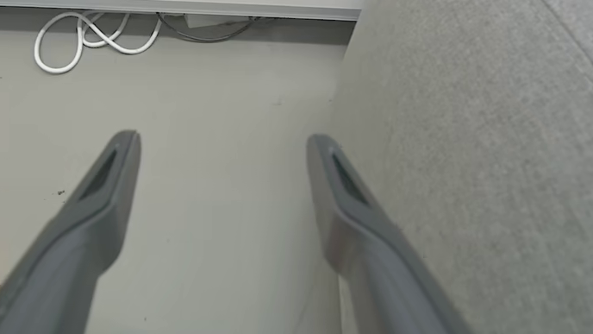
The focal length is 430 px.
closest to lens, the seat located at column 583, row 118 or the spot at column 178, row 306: seat located at column 583, row 118
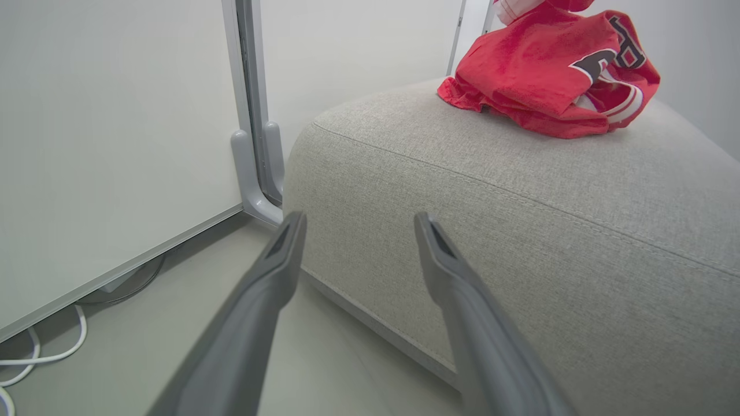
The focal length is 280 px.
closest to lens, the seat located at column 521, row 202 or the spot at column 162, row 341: seat located at column 521, row 202
